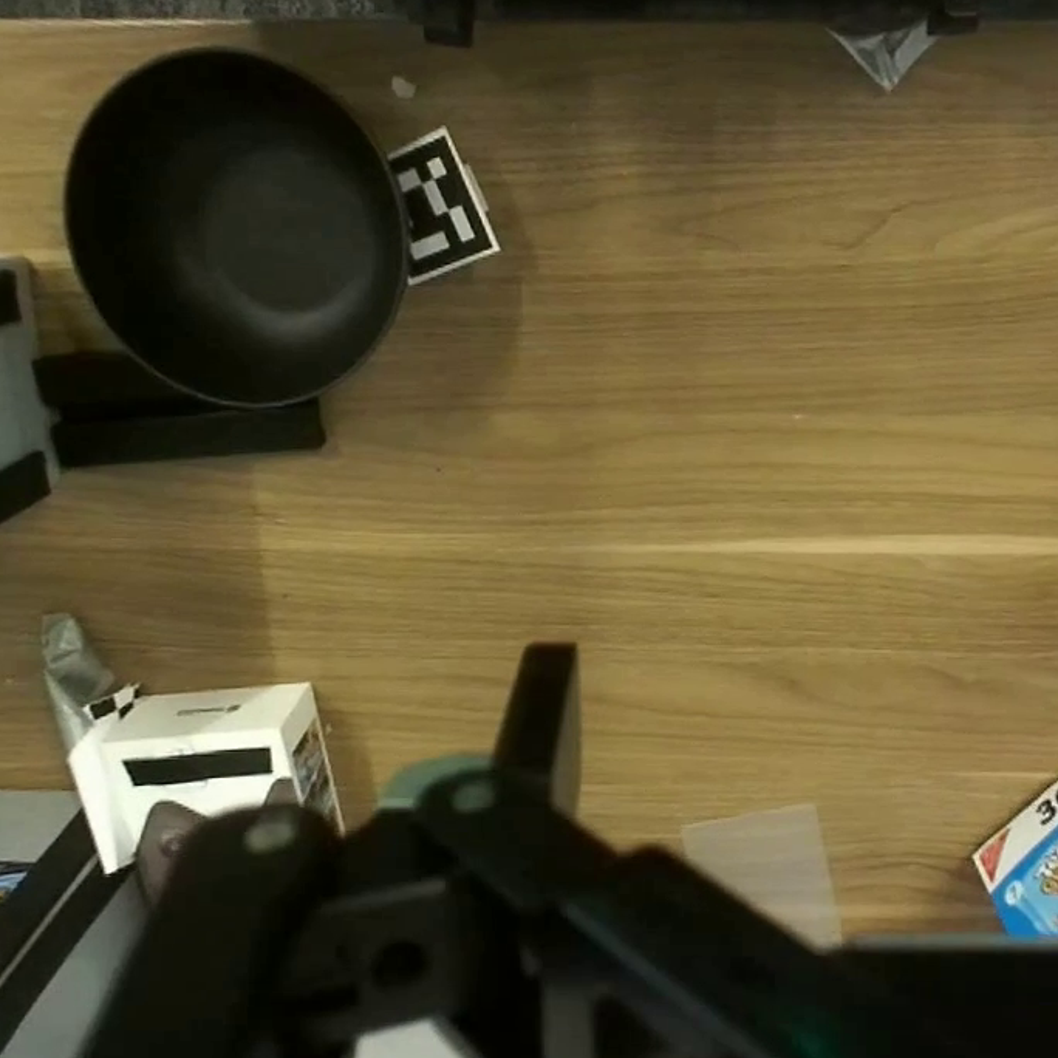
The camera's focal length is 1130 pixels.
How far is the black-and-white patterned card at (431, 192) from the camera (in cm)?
58.6
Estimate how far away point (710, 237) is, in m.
0.624
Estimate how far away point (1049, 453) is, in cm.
66.1
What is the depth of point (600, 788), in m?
0.752
